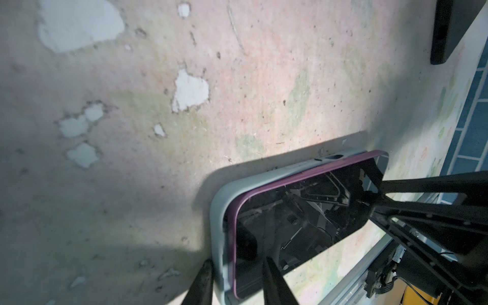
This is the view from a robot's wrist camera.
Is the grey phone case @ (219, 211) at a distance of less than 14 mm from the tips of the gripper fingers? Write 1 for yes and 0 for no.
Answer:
0
